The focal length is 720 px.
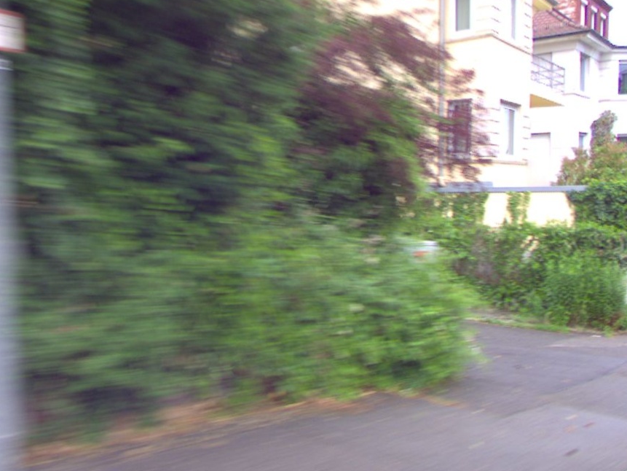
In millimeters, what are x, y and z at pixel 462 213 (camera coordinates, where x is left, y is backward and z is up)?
(-3079, -16442, 440)

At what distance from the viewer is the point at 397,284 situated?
22.5 feet

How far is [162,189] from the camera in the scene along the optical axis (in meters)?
4.70

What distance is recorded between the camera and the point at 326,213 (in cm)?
841

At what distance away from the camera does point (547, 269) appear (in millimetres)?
15036

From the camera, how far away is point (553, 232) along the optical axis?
1499cm

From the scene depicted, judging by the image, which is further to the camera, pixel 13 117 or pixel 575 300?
pixel 575 300

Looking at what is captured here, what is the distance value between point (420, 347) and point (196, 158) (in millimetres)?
2830

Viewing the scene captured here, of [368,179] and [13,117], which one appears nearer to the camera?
[13,117]

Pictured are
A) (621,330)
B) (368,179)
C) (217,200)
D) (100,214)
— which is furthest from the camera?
(621,330)

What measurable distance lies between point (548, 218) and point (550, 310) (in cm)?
220

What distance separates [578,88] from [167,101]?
2829 cm

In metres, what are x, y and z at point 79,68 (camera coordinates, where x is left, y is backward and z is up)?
(1.37, -4.10, 0.96)

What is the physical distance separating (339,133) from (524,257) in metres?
7.96

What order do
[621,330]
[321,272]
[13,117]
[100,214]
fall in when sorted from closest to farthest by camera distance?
[13,117], [100,214], [321,272], [621,330]

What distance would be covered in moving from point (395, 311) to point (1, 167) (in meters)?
4.28

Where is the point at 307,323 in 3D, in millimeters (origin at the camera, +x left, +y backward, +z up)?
(65, -6247, -717)

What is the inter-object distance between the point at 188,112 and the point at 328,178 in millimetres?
3657

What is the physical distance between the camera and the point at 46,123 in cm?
383

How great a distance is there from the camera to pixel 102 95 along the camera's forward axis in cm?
450

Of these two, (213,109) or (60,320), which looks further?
(213,109)

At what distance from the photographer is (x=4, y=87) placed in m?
3.71

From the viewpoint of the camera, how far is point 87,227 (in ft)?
14.0
